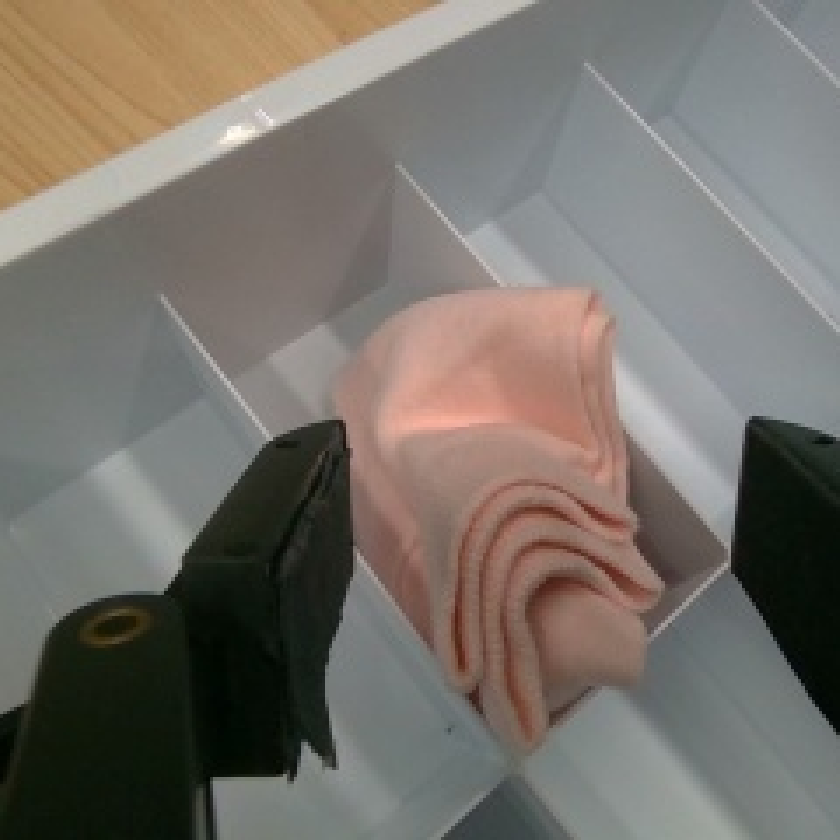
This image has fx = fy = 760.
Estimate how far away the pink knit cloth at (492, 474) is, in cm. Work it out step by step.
Actual size ≈ 8.6 cm
Opposite edges: (461, 296), (540, 741)
Size in pixels = √((540 - 461)² + (741 - 296)²) = 452 px
Depth = focal length × actual size / size in pixels = 760 × 8.6 / 452 = 14.5 cm
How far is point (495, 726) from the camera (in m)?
0.129
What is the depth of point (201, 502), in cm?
18.5
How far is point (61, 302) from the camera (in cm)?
13.1
